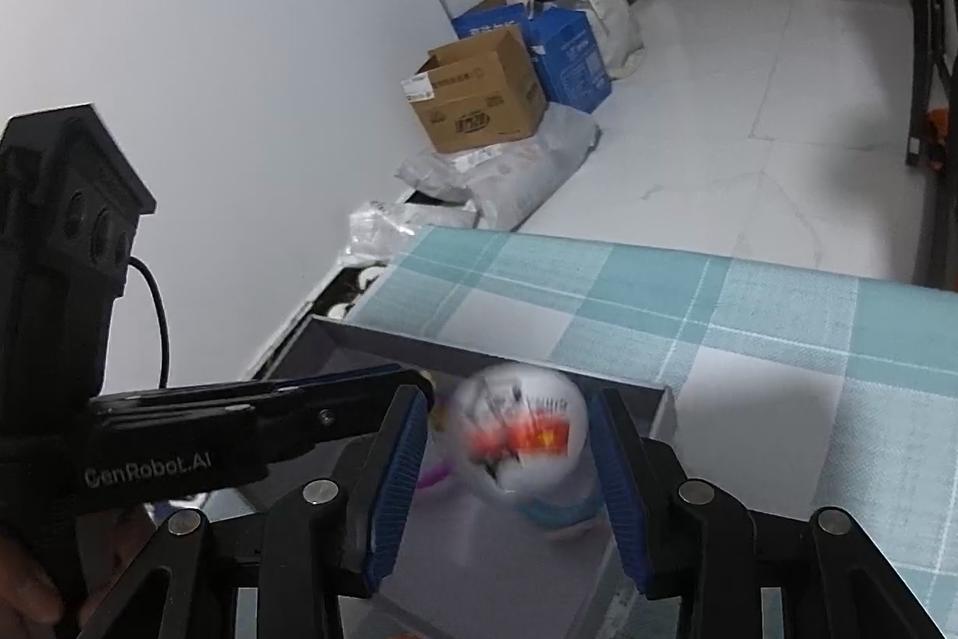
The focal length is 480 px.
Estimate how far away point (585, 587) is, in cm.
14.7
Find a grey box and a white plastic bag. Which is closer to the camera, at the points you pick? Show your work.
Grey box: pixel (529, 606), depth: about 14.7 cm
White plastic bag: pixel (507, 180), depth: about 98.8 cm
Compare the depths: 14.7 < 98.8
Closer: grey box
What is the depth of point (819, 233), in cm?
70.9
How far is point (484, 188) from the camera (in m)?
0.991
